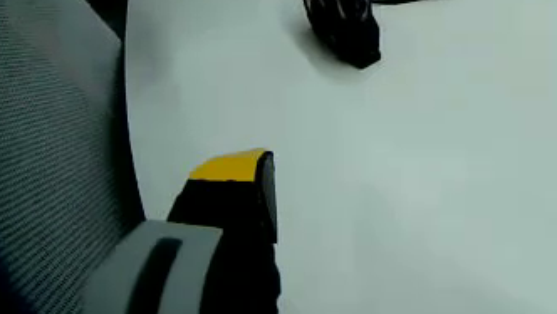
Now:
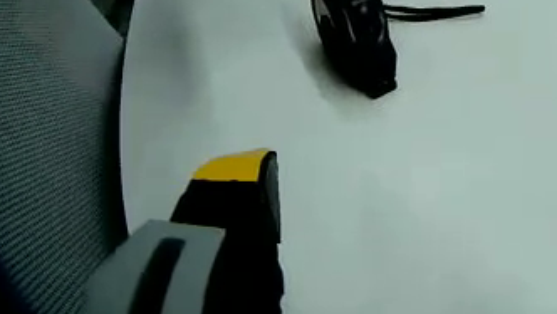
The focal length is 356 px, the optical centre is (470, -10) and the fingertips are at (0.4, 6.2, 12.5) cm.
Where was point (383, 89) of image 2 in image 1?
[369, 59]
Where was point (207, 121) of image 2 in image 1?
[209, 102]
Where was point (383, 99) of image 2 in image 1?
[370, 69]
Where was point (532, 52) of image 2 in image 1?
[503, 27]
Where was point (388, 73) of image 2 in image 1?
[373, 45]
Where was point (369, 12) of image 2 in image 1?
out of view
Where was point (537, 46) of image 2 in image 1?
[507, 21]
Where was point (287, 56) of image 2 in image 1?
[278, 38]
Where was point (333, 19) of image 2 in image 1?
out of view
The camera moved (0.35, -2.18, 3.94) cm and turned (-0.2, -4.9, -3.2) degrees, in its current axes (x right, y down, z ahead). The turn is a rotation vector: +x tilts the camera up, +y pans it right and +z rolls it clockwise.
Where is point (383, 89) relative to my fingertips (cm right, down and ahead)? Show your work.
In image 1: (369, 59)
Lens distortion: small
Without the rotation = (369, 59) rotated by (0.2, 4.9, 3.2) degrees = (398, 52)
Disparity in y = 52 - 89 = -37 px
Pixels from centre = 52 - (-10) = 62 px
Depth = (focal length * move down - pixels from centre * move ahead) / disparity = (356 * (-2.18) - 62 * 3.94) / (-37) = (-776.08 - 244.28) / (-37) = -1020.36 / (-37) = 27.6 cm
Right of the camera ≈ -7.1 cm
Down from the camera ≈ 8.0 cm
Offset = (right, down, depth) - fingertips = (-7.1, 8.0, 27.6) - (0.4, 6.2, 12.5) = (-7.5, 1.8, 15.1) cm
If I closed now, would that point be between the fingertips? no
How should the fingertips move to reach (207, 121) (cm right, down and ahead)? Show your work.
In image 1: (209, 102)
Lens distortion: too large to triangulate
Estimated depth ≈ 21.6 cm
Right of the camera ≈ -21.4 cm
Down from the camera ≈ 10.6 cm
Offset = (right, down, depth) - fingertips = (-21.4, 10.6, 21.6) - (0.4, 6.2, 12.5) = (-21.8, 4.4, 9.1) cm
If I closed now, would that point be between the fingertips? no
